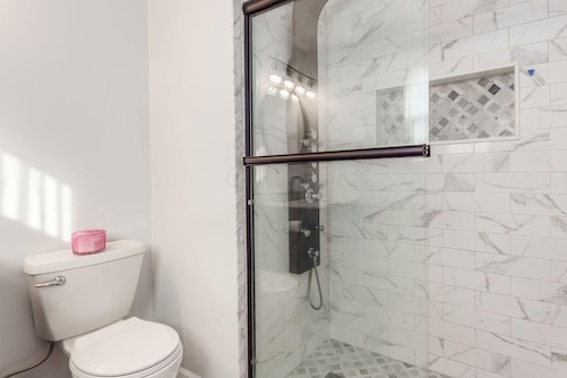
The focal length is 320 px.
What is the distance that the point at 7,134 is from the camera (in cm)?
143

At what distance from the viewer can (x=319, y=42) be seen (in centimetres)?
141

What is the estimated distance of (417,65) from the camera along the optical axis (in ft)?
3.50

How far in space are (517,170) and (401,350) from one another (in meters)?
1.09

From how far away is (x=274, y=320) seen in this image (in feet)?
5.31

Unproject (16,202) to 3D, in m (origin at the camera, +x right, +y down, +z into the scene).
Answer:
(-1.17, 0.05, 1.46)

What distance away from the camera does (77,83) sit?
162cm

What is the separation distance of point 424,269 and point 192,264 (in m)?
1.15

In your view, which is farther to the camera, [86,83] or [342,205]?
[86,83]

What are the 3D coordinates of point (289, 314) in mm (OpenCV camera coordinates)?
(32, 623, 1630)

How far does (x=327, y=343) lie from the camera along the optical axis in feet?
4.98

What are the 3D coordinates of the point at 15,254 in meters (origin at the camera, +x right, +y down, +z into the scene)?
(-1.17, 0.28, 1.46)

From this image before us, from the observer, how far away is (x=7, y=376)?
1.44 m

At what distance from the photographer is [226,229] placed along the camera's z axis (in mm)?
1578

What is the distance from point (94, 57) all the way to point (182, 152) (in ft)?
2.15

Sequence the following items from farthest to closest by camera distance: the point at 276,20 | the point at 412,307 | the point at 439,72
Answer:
the point at 439,72 > the point at 276,20 > the point at 412,307

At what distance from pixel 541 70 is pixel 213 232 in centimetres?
182

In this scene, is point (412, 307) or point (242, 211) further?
point (242, 211)

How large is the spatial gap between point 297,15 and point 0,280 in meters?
1.73

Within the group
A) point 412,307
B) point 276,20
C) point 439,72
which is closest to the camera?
point 412,307

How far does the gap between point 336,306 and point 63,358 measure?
1336 millimetres

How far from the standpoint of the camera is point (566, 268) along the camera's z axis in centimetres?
151
